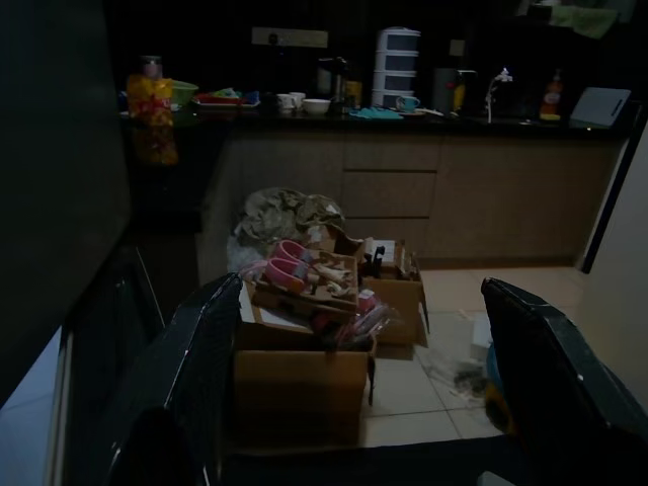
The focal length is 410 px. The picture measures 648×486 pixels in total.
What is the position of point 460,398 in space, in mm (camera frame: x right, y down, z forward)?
(417, 493, 1297)

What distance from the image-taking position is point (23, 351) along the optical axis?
0.201 m

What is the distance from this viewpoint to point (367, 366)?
993mm

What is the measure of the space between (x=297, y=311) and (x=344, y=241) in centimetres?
45.3

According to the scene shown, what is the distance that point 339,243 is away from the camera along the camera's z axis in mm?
1447

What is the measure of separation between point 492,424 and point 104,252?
1.229 metres

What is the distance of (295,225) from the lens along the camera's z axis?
4.899 ft

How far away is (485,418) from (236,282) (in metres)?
1.330

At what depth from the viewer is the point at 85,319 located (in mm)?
285

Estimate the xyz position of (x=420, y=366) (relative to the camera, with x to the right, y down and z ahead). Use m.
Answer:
(0.321, 0.428, 1.423)

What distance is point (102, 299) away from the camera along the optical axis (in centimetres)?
32.3

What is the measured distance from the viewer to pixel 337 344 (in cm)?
102.5

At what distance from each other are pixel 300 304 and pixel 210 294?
957 millimetres

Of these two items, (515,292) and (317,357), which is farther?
(317,357)

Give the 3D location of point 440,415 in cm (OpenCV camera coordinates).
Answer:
(34.1, 52.2, 123.7)

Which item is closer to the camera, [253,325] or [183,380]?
[183,380]

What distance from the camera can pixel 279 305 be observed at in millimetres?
1052

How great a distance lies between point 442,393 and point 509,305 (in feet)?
4.415

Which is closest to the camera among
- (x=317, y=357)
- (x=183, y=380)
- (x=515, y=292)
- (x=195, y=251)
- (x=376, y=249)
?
(x=183, y=380)

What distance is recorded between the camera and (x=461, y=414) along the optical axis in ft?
4.076

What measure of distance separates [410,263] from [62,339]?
131.0cm

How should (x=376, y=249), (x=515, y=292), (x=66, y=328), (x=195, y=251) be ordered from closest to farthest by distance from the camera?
(x=515, y=292)
(x=66, y=328)
(x=195, y=251)
(x=376, y=249)

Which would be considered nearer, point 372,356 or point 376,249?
point 372,356
